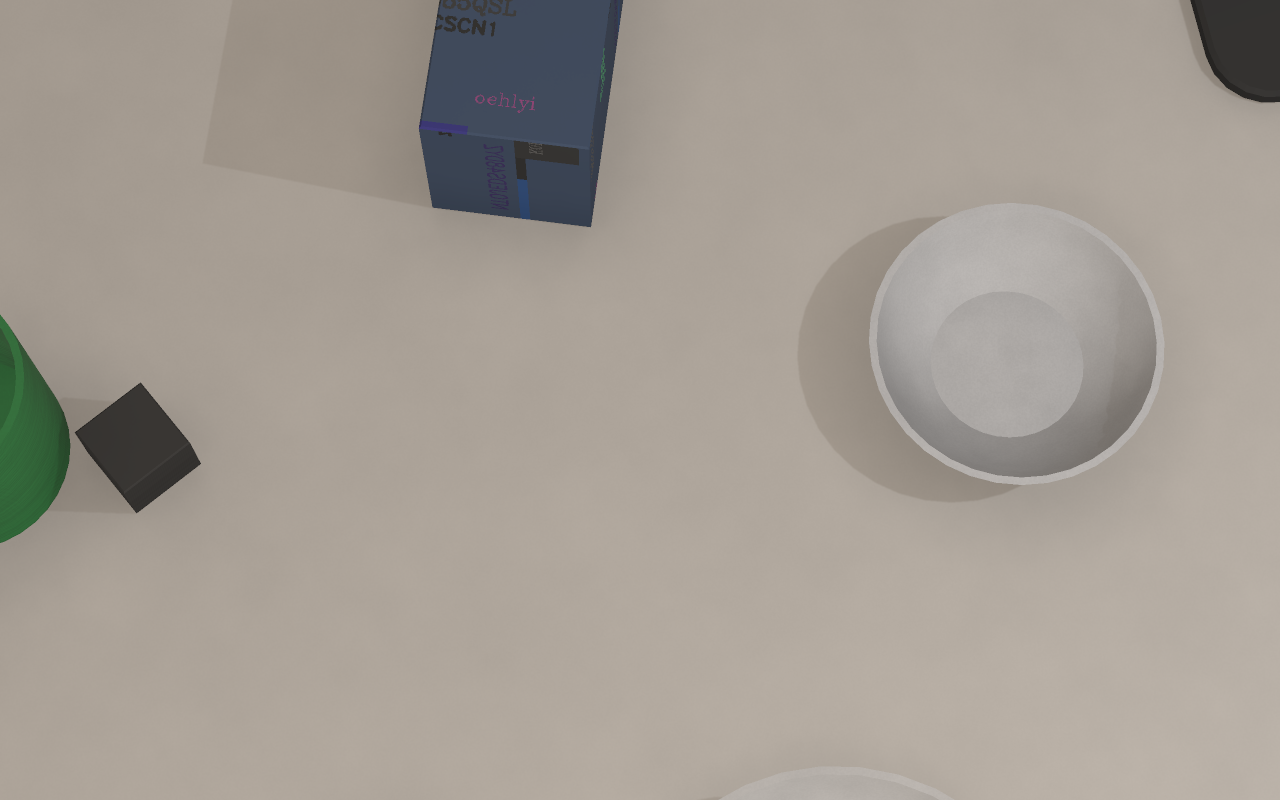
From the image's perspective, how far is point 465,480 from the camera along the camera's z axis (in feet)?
3.74

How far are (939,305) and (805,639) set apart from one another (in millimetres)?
146

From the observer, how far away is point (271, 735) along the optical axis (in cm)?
111.1

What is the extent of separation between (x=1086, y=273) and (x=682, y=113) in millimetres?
178

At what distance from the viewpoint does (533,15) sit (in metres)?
1.10

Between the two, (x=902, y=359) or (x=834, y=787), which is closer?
(x=834, y=787)

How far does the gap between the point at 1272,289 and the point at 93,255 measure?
477 millimetres

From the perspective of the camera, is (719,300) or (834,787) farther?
(719,300)

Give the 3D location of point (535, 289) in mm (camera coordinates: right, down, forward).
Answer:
(-42, -45, 1163)

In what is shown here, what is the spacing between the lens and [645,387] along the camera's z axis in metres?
1.15

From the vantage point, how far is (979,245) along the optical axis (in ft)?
3.78

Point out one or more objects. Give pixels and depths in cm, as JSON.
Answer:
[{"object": "bowl", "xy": [1016, 343], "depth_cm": 115.4}]

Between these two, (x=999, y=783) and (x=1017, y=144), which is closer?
(x=999, y=783)

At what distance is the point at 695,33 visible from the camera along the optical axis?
1.20m

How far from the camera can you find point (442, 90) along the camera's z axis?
1093 mm

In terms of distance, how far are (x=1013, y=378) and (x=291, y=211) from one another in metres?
0.30

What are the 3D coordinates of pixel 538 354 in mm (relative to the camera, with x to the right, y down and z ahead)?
(-41, -18, 1156)

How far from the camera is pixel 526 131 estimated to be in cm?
108.9
